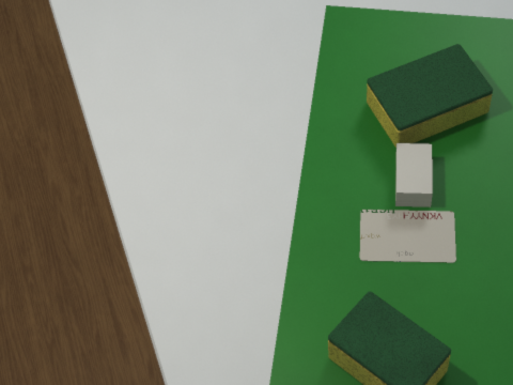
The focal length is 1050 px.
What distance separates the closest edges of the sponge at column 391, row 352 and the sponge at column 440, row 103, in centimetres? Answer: 17.6
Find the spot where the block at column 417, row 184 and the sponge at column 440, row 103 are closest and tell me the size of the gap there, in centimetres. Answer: 0.9
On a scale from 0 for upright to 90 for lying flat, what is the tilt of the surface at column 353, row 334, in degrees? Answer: 90
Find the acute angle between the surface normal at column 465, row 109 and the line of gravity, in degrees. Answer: 89
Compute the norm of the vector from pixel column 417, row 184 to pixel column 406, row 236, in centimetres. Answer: 4.9
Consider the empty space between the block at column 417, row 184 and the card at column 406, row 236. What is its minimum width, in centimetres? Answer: 0.4
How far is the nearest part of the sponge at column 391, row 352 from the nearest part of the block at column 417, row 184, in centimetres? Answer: 11.3
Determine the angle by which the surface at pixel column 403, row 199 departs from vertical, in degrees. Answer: 0
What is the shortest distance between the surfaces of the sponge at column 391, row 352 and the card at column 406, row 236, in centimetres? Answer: 5.2
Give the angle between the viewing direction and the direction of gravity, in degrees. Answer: 34
